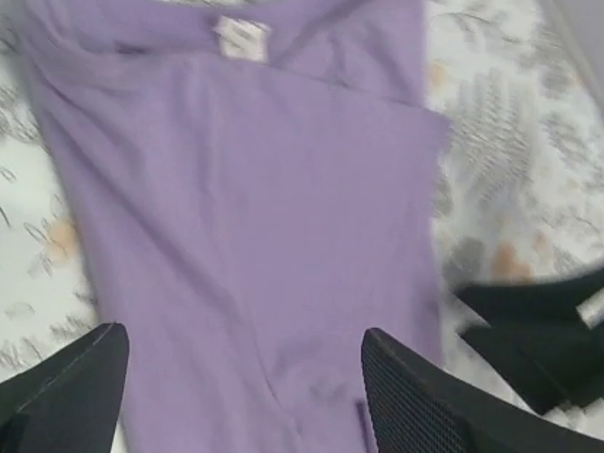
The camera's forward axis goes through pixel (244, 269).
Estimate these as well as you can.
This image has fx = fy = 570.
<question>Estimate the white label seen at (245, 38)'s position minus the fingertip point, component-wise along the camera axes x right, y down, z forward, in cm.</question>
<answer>(0.2, -13.5, 13.9)</answer>
